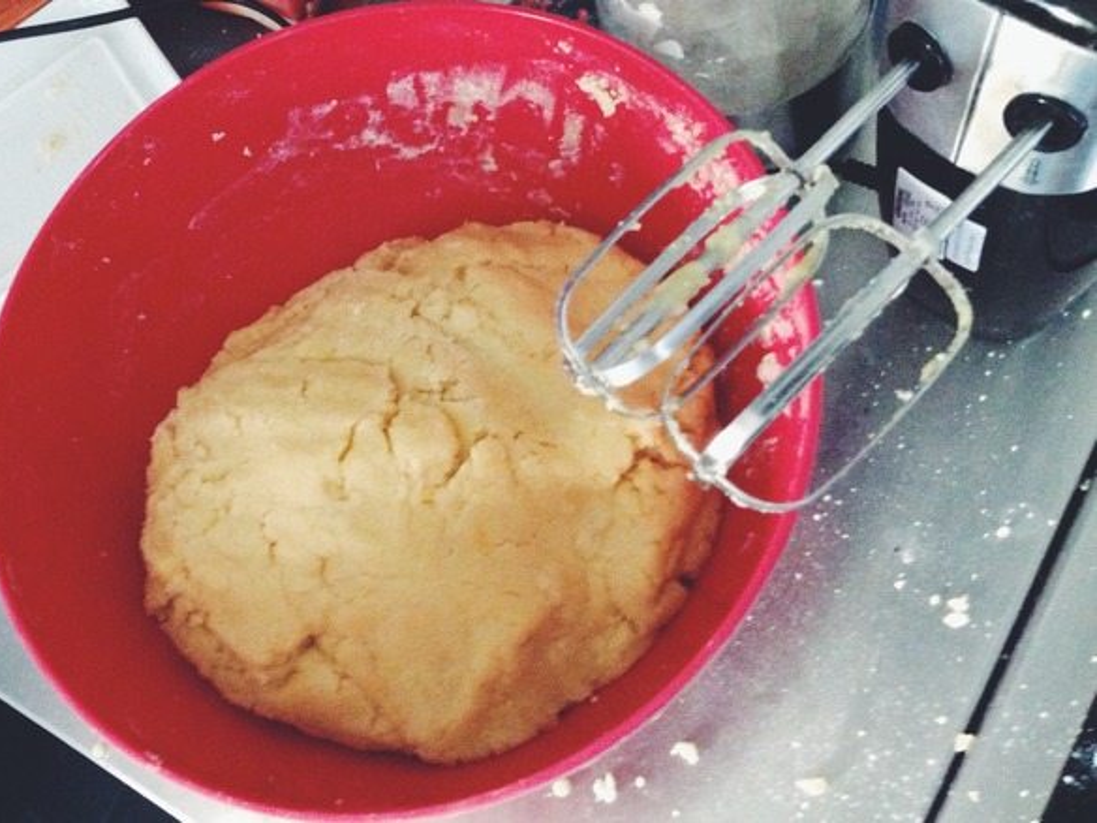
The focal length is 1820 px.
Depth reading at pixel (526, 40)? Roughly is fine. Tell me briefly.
The depth is 58 centimeters.

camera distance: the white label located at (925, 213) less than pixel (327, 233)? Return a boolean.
True

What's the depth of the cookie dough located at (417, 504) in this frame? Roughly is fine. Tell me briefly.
It's 57 centimeters away.

